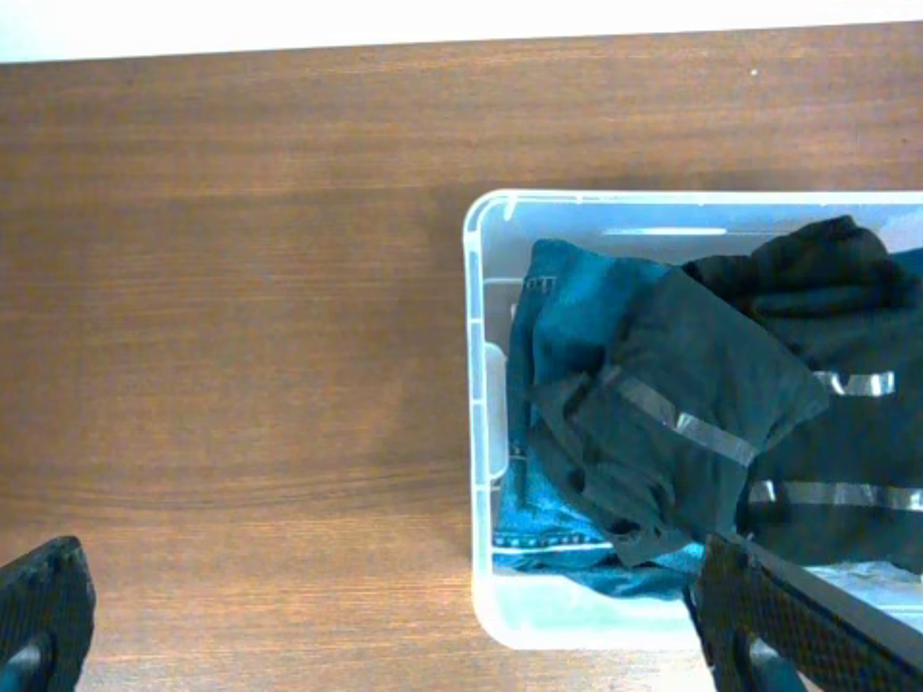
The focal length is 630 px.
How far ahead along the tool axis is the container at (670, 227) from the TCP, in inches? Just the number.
14.2
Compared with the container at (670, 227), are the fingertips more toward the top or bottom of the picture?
bottom
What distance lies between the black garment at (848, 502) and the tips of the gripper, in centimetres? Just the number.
39.9
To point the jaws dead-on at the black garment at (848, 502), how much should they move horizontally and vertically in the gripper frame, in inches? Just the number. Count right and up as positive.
[+10.8, -7.1]
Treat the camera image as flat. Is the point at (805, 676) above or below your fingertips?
below
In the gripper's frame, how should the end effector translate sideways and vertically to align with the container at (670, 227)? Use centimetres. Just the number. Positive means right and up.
[+18.8, -4.5]
